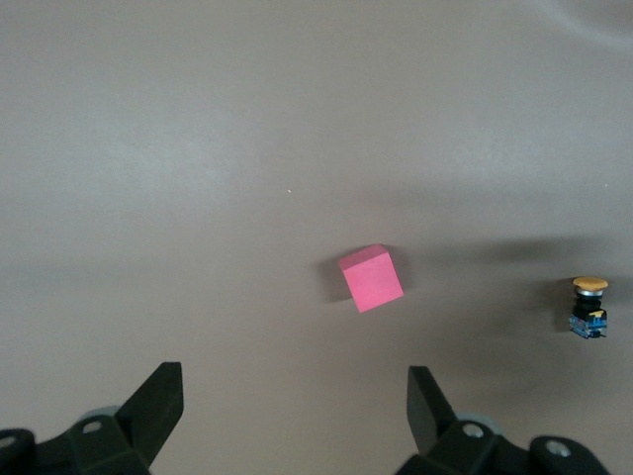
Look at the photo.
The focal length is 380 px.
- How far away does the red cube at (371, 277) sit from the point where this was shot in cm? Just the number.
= 46.8
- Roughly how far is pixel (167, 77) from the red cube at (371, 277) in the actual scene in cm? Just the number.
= 35.4
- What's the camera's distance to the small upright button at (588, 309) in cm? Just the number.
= 52.0
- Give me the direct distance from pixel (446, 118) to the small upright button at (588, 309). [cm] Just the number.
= 32.5
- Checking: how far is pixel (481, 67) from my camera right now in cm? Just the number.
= 48.7
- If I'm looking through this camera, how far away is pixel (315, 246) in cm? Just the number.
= 51.9
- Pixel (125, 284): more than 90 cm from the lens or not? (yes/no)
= no
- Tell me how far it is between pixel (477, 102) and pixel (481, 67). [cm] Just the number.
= 4.3
